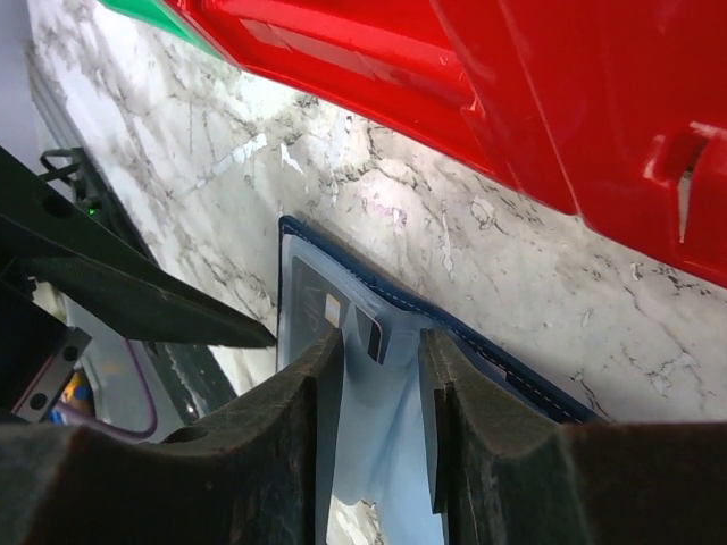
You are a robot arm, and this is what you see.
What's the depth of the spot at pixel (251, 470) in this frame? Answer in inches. About 2.3 inches
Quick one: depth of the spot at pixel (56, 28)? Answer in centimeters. About 46.0 centimeters
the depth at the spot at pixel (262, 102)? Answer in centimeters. About 20.6 centimeters
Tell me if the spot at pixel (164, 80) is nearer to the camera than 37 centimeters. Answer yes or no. Yes
